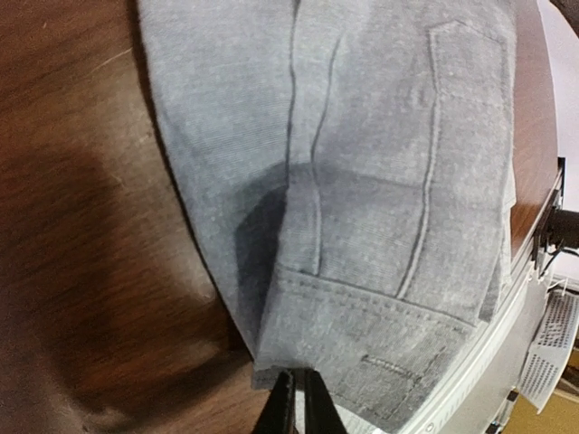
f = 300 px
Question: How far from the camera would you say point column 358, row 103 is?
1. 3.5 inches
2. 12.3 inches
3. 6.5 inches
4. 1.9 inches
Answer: 1

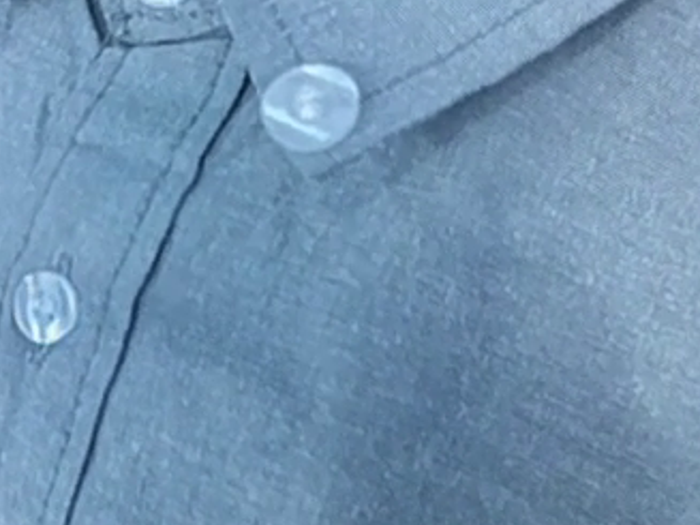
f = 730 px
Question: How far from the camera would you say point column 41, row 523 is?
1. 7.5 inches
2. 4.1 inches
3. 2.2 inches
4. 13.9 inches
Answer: 2

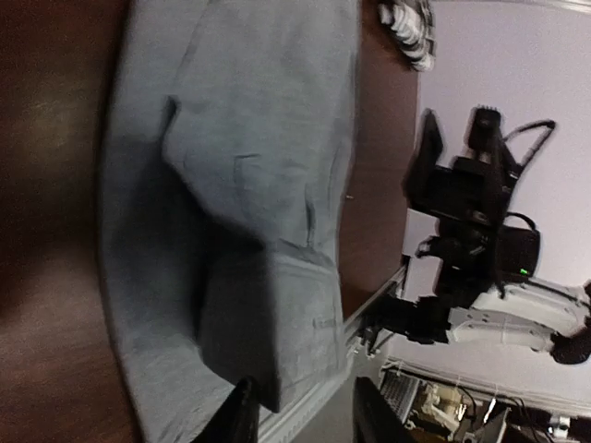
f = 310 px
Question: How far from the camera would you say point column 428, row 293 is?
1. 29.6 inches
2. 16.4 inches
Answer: 1

